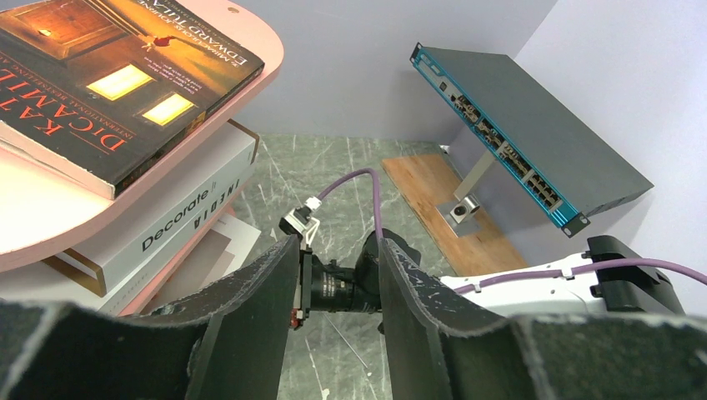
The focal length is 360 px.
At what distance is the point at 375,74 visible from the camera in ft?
2.751

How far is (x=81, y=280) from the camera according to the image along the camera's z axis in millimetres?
278

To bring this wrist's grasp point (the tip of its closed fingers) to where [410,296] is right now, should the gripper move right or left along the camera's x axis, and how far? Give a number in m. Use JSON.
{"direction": "right", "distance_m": 0.020}

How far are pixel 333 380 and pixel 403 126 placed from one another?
0.697 m

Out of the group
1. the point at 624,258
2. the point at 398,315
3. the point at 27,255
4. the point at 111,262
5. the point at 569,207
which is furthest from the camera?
the point at 569,207

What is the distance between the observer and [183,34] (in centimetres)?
30.5

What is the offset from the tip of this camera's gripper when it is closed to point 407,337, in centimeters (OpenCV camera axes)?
(1.7, 0.9, -7.8)

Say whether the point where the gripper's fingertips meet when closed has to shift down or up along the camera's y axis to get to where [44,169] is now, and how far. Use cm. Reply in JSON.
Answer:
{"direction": "up", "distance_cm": 3.6}

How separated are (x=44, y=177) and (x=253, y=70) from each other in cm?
18.4

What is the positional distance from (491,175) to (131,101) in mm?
954

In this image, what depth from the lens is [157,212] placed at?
0.304 meters

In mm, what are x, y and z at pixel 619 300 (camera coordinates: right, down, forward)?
(242, 89, 322)

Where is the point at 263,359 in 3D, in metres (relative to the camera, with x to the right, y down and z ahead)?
(-0.022, 0.039, 0.090)

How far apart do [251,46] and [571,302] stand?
16.24 inches

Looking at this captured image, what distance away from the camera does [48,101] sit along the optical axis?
208 mm

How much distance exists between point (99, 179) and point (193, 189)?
0.454 ft

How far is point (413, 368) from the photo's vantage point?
0.214 ft

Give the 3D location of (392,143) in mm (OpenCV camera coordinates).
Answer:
(113, -167, 1028)

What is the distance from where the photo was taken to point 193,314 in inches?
2.73

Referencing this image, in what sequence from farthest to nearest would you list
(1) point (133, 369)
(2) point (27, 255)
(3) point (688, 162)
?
(3) point (688, 162)
(2) point (27, 255)
(1) point (133, 369)

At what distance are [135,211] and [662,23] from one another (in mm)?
929

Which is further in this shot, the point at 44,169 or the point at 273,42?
the point at 273,42

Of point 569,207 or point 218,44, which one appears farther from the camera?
point 569,207

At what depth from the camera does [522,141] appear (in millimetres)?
612

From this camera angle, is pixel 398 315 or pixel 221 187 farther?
pixel 221 187

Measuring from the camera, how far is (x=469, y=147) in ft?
3.540

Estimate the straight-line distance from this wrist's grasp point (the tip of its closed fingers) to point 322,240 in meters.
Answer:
0.568
